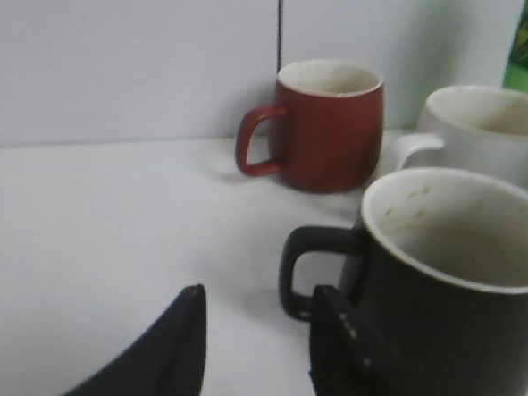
(1) how far ahead along the gripper direction is the bottle
Reply in plain English.
Solution: About 23.2 centimetres.
(2) Work out how far the dark grey mug is from the camera's viewpoint. Reply in plain English.
Solution: It's about 22.5 centimetres away.
(3) State the lateral offset of the dark grey mug with respect to the gripper tips. Reply in plain English.
Solution: Best guess: 9.5 centimetres to the right.
(4) In the wrist-mounted camera's picture, how far above or below the tool's aim does the bottle appear? Reply in plain English.
Solution: You need 4.3 centimetres up.
(5) In the left-right direction, how far is the bottle from the fingers? Reply in plain English.
Solution: Maybe 19.1 centimetres to the right.
